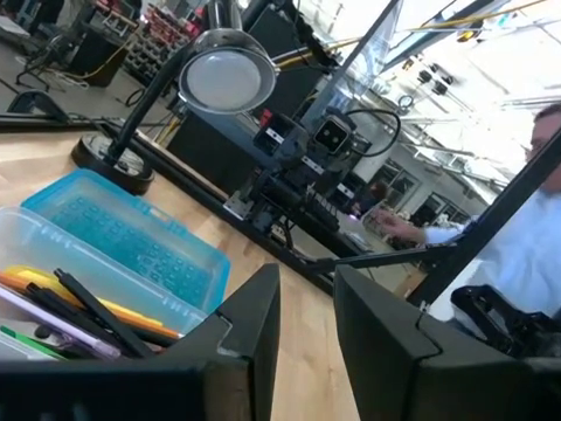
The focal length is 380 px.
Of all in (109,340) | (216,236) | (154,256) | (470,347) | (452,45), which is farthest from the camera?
(452,45)

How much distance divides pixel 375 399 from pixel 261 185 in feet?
2.279

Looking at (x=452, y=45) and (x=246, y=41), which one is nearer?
(x=246, y=41)

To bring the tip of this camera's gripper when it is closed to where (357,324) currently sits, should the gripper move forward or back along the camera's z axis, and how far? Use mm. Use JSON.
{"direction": "back", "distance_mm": 25}

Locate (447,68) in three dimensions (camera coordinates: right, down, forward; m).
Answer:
(1.821, -1.554, 4.166)

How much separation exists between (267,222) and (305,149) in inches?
8.46

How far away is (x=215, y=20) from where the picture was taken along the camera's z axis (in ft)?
1.974

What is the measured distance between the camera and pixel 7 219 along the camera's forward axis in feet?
1.191

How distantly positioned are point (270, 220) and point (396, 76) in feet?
13.235

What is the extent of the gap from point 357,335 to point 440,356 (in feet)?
0.094

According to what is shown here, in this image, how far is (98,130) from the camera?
2.822 ft

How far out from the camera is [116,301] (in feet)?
1.299

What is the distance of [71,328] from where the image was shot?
1.008ft

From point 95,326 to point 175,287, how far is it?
0.169 metres

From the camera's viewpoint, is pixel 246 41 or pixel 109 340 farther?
pixel 246 41

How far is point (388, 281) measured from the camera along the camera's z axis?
77.7cm

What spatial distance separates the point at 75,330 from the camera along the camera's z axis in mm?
307

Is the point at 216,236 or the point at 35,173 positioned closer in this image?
the point at 35,173

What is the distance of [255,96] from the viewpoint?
0.600 m

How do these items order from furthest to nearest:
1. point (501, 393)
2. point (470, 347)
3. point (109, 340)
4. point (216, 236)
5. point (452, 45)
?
point (452, 45)
point (216, 236)
point (109, 340)
point (470, 347)
point (501, 393)

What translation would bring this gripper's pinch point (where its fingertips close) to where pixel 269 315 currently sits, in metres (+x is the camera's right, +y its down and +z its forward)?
(-0.010, 0.001, -0.033)

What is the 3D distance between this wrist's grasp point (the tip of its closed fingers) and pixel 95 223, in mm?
463

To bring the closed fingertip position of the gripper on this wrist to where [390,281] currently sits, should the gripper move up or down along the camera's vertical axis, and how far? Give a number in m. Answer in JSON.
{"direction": "down", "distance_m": 0.125}

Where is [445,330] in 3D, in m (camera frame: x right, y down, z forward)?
(0.029, 0.021, 0.067)

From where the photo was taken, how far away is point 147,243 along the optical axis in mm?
538

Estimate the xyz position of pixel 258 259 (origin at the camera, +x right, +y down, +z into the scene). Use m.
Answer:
(-0.045, 0.099, 0.776)

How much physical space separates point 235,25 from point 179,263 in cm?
38.9
